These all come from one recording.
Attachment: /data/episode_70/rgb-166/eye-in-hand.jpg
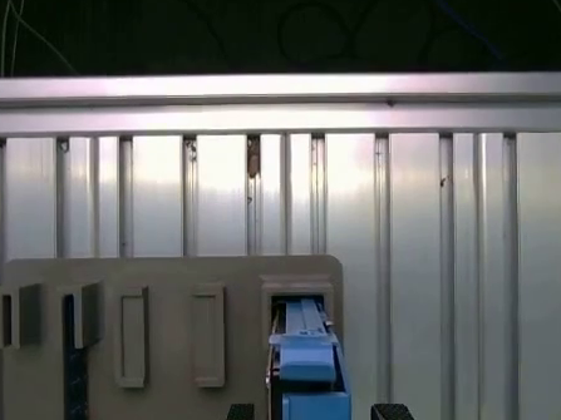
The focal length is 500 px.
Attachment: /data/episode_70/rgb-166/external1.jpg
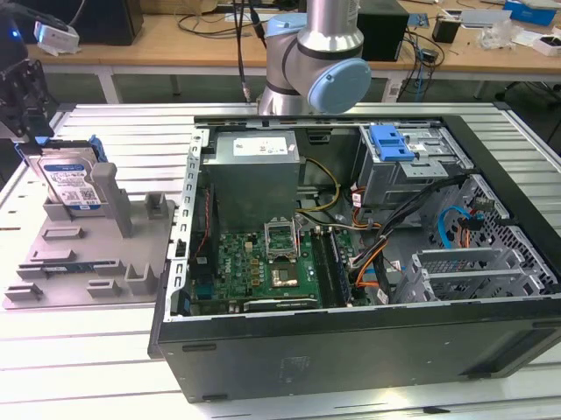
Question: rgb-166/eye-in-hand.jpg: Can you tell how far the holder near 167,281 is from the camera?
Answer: About 30.0 cm.

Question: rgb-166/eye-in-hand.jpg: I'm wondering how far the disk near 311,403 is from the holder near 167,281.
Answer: About 17.2 cm.

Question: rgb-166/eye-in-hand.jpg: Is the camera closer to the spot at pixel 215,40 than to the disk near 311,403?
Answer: Nope.

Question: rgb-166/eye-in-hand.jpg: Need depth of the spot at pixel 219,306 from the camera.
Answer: About 29.0 cm.

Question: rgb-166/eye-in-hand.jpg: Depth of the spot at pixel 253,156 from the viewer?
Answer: About 31.5 cm.

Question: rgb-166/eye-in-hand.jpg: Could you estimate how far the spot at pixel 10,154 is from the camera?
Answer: About 31.4 cm.

